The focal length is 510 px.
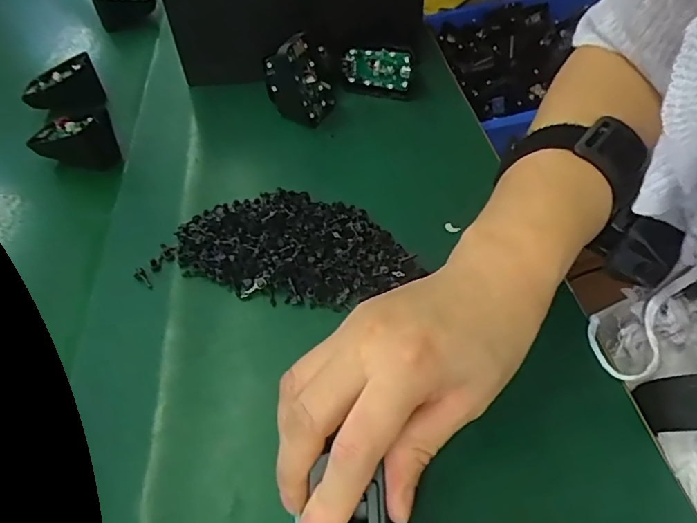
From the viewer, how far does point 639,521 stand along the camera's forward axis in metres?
0.233

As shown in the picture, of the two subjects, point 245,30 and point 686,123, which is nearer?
point 686,123

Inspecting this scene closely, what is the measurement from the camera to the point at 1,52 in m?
1.092

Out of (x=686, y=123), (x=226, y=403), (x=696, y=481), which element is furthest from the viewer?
(x=226, y=403)

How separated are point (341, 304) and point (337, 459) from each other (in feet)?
0.438

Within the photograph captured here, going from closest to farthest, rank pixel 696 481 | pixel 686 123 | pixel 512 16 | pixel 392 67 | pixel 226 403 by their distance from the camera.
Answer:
pixel 686 123 → pixel 696 481 → pixel 226 403 → pixel 392 67 → pixel 512 16

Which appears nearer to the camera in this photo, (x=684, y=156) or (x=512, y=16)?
(x=684, y=156)

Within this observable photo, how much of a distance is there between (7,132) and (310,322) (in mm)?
1333

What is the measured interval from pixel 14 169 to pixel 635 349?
1.573m

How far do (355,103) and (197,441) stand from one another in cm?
31.4

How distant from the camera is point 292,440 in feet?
0.669

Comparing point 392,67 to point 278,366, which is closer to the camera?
point 278,366

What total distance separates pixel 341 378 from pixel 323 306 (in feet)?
0.362

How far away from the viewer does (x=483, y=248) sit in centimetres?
23.9

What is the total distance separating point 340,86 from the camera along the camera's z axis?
46.1 centimetres

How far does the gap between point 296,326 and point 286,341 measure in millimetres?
11

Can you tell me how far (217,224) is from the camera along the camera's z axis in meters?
0.351

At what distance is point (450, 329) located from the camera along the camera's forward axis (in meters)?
0.203

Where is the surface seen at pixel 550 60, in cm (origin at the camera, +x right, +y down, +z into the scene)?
(31.3, -31.2, 79.3)

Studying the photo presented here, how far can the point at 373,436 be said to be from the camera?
0.186 m

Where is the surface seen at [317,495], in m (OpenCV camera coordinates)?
(-0.012, 0.088, 0.191)

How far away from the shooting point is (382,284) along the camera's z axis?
315 mm

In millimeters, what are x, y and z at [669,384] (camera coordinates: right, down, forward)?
(143, 55, 227)
